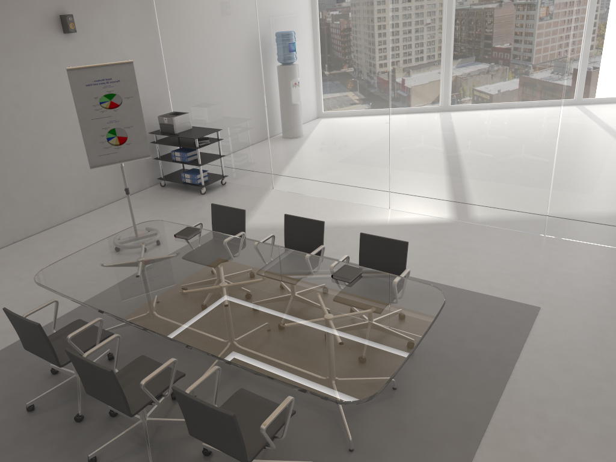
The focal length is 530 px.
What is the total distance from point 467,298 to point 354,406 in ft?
5.68

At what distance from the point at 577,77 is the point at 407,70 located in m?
1.76

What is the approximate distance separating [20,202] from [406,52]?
501 cm

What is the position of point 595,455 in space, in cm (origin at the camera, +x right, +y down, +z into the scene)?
(173, 135, 320)

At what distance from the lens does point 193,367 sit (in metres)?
4.20

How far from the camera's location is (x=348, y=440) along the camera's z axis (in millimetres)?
3426

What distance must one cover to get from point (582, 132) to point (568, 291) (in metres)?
1.65

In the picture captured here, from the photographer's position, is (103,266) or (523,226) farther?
(523,226)

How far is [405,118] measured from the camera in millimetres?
6307

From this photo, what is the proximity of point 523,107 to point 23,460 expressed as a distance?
5.35 m

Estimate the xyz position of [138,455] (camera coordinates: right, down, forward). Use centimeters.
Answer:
(-109, 144, 342)

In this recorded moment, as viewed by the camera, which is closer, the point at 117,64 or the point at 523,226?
the point at 117,64

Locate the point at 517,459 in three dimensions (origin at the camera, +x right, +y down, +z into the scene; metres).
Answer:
(1.26, 1.38, 3.21)

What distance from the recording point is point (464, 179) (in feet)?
20.3

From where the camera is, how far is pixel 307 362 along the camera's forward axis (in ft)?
9.95

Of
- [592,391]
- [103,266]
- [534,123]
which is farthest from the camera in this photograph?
[534,123]

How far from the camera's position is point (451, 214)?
21.2 ft

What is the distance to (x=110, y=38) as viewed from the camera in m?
7.29

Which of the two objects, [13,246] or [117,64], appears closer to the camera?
[117,64]

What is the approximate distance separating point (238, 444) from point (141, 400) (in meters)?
0.87

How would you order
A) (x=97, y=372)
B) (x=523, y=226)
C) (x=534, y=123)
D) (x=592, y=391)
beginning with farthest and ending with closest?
(x=523, y=226) → (x=534, y=123) → (x=592, y=391) → (x=97, y=372)

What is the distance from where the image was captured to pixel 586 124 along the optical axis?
17.3ft

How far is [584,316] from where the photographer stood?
14.8 feet
